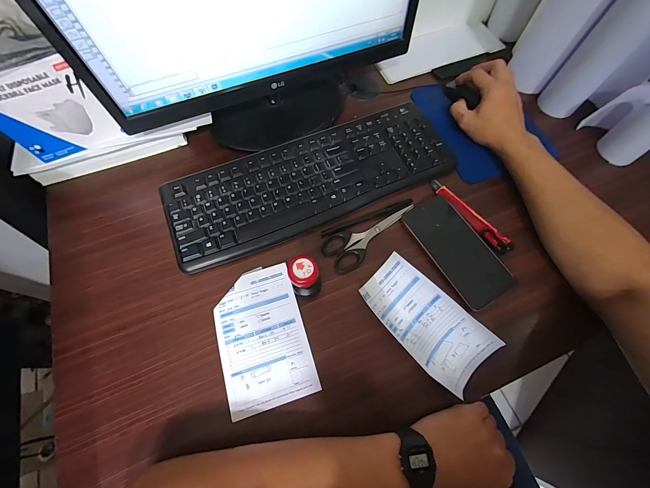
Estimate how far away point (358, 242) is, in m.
0.40
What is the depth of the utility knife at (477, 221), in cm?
40.8
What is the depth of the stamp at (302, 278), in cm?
34.1
